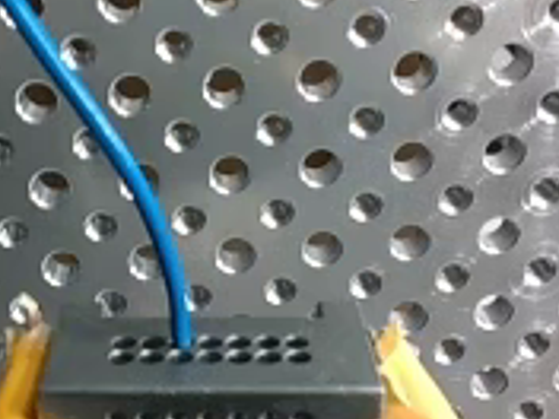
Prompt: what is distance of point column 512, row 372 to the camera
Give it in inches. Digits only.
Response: 9.5

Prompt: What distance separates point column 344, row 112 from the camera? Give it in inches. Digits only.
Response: 8.2

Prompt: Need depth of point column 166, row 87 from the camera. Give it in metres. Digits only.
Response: 0.201

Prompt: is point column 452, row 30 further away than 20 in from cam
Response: No.

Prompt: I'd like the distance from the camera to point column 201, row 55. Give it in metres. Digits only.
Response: 0.199

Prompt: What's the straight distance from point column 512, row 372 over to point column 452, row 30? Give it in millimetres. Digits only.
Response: 88

